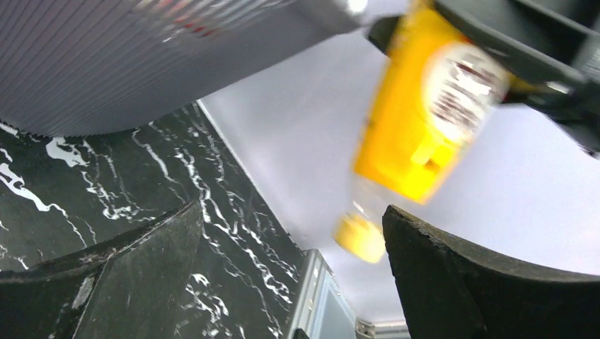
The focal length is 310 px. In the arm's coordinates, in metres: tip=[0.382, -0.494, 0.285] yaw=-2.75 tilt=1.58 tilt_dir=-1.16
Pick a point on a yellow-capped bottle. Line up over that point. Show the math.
Yellow-capped bottle: pixel (444, 84)
Where the gripper would land: (36, 299)
Offset right in the image ~ 0.013 m
Offset up in the image ~ 0.057 m
Image right, in the arm's axes = (cos(yaw), sin(yaw)) = (cos(-2.75), sin(-2.75)) = (-0.924, -0.382)
Image up, in the arm's axes = (-sin(yaw), cos(yaw)) = (0.382, -0.924)
Move = offset right * image right + offset up * image up = 0.013 * (-0.924, -0.382) + 0.057 * (0.382, -0.924) = (0.010, -0.058) m
Target = tip + move = (0.382, -0.494) + (0.010, -0.058) = (0.392, -0.552) m
Distance to move = sqrt(0.010**2 + (-0.058)**2) = 0.059 m
Lined up before moving (within 0.02 m)? 0.059 >= 0.02, so no
